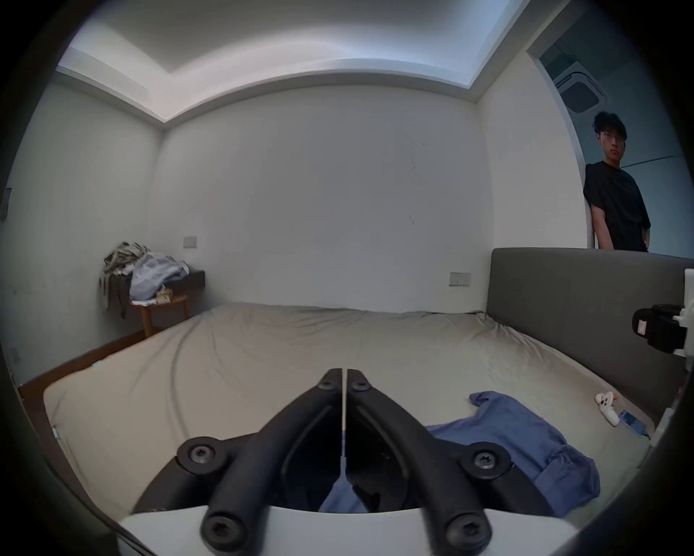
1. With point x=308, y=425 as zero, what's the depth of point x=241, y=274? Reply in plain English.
From the viewpoint, point x=241, y=274 is farther than point x=308, y=425 by approximately 1.38 meters.
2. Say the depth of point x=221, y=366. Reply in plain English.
The depth of point x=221, y=366 is 0.60 meters.
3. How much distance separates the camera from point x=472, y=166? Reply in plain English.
The estimated depth of point x=472, y=166 from the camera is 1.25 meters.
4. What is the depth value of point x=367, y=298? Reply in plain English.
The distance between the lens and point x=367, y=298 is 1.41 meters.
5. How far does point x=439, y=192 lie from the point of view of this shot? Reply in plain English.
Seen from the camera, point x=439, y=192 lies at a depth of 1.29 meters.
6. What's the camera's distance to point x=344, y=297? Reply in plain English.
Measured from the camera, point x=344, y=297 is 1.42 meters away.
